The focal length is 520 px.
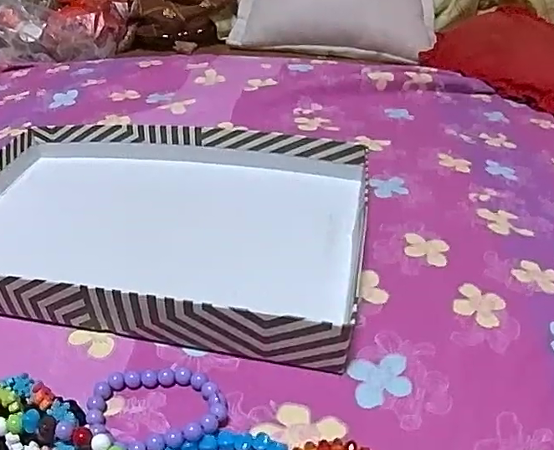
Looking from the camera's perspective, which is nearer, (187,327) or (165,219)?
(187,327)

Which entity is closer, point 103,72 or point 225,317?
point 225,317

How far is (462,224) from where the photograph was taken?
408 millimetres

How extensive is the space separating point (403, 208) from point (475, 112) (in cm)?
32.3

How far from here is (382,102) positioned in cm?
63.6

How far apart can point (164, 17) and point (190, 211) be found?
0.709m

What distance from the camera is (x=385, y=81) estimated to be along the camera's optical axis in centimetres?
65.7

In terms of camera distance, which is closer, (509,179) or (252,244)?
(252,244)

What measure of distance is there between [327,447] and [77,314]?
0.163 m

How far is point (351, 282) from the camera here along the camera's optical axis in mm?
328

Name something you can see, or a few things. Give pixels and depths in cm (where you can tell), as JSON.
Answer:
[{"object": "striped box", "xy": [112, 311], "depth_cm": 27.2}, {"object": "purple bead bracelet", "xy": [158, 416]}, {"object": "red cushion", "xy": [530, 69], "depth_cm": 75.4}]

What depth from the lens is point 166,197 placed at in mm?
417

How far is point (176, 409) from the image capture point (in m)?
0.245

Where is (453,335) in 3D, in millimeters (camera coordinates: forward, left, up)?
(298, -110, -63)

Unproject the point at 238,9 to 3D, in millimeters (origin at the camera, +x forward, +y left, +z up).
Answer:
(1018, 67, 462)

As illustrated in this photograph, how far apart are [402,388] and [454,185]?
0.259 meters

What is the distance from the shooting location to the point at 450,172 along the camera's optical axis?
48.7cm

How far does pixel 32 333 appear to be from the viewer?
11.30 inches
